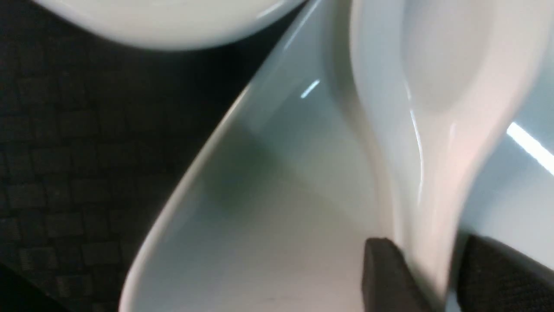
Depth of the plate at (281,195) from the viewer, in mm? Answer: Approximately 129 millimeters.
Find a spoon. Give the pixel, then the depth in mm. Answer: (446,64), 119 millimeters
